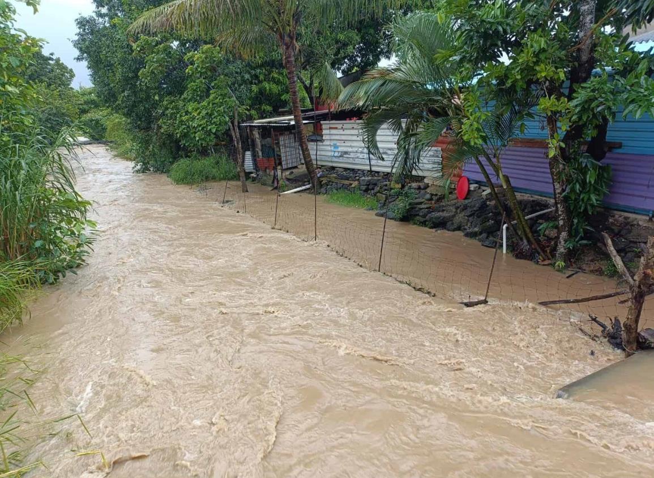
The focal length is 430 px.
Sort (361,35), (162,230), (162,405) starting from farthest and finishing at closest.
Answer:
(361,35), (162,230), (162,405)

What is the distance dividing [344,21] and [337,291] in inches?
325

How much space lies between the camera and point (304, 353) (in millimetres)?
3943

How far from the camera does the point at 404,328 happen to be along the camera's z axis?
4.45 m

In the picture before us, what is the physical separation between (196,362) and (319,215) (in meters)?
6.45

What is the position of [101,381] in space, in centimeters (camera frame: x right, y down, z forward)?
(-190, 121, 361)

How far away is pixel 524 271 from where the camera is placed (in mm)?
6172

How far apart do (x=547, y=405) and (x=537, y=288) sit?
287 cm

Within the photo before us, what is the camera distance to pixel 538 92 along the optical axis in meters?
5.72

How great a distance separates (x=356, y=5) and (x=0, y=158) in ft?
25.4

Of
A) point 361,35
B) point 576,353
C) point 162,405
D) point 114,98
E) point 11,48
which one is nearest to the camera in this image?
point 162,405

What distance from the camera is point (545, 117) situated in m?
6.26

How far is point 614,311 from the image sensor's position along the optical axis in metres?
4.87

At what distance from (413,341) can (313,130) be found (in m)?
10.3

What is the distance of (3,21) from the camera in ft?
17.3

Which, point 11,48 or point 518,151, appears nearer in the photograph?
point 11,48

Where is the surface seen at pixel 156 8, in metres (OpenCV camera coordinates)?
(-4.48, -6.06, 11.24)

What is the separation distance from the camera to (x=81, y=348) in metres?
4.23

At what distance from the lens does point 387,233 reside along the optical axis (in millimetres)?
8297

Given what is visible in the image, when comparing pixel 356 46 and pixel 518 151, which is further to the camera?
pixel 356 46

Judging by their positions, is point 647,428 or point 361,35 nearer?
point 647,428

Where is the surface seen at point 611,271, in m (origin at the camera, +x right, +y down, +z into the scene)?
(3.78, 0.44, 5.67)

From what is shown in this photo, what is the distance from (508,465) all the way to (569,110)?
4.32 meters
